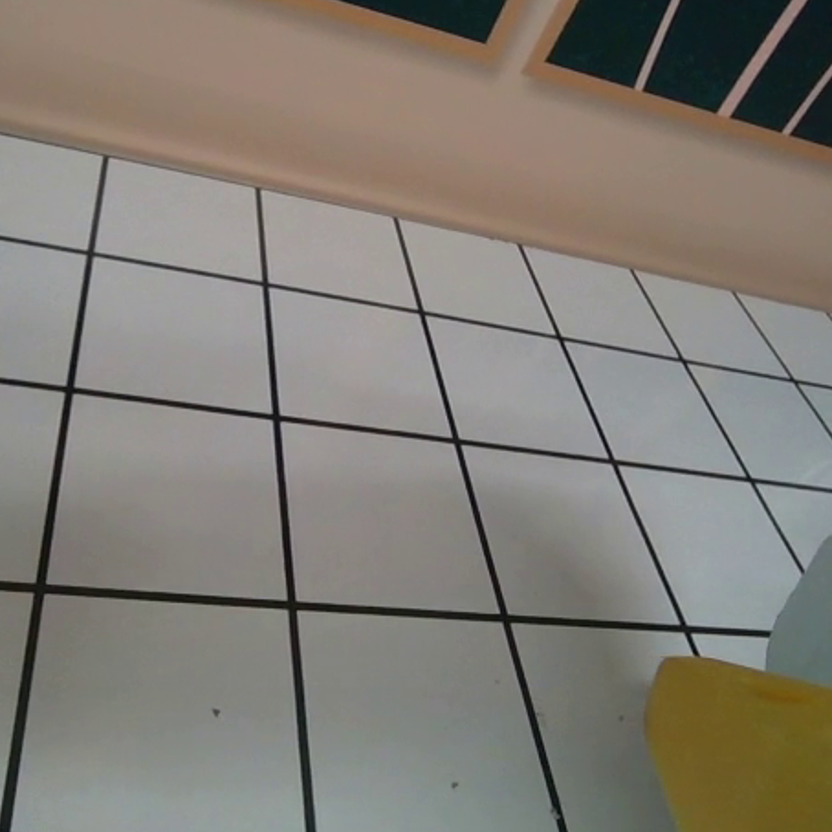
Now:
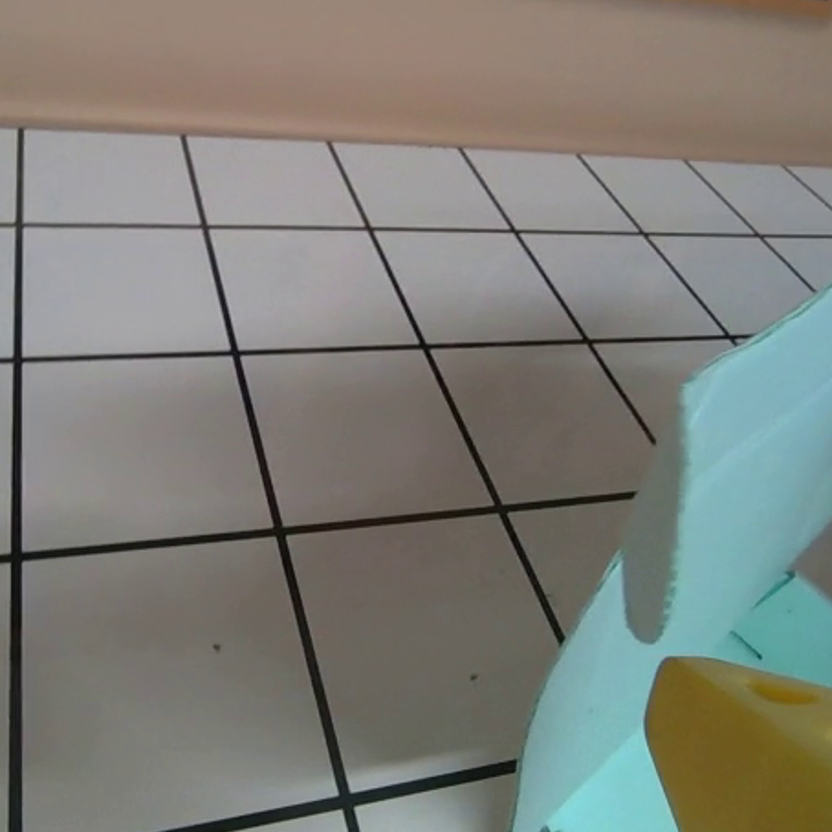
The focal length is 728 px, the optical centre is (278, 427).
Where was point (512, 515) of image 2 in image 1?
[515, 627]
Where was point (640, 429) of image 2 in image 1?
[651, 561]
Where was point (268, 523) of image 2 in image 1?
[282, 595]
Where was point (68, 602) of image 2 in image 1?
[82, 642]
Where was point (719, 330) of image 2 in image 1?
[741, 472]
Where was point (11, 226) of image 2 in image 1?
[83, 253]
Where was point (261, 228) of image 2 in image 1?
[319, 295]
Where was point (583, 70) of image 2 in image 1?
[651, 191]
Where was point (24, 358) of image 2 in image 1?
[76, 389]
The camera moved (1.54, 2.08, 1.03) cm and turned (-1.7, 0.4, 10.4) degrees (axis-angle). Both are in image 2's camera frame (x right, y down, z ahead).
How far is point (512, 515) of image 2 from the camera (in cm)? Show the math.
Match in image 1: (515, 627)
Lens distortion: small
Corrected for the turn = (515, 627) rotated by (1.7, -0.4, -10.4) degrees = (538, 559)
Shift in y = 559 - 515 = 44 px
Pixels from centre = 559 - 427 = 132 px
Depth = (focal length * move down - pixels from centre * move ahead) / shift = (728 * 2.08 - 132 * 1.03) / 44 = (1514.24 - 135.96) / 44 = 1378.28 / 44 = 31.3 cm
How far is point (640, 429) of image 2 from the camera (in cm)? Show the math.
Match in image 1: (651, 561)
Lens distortion: small
Corrected for the turn = (651, 561) rotated by (1.7, -0.4, -10.4) degrees = (659, 470)
Shift in y = 470 - 429 = 41 px
Pixels from centre = 470 - 427 = 43 px
Depth = (focal length * move down - pixels from centre * move ahead) / shift = (728 * 2.08 - 43 * 1.03) / 41 = (1514.24 - 44.29) / 41 = 1469.95 / 41 = 35.9 cm
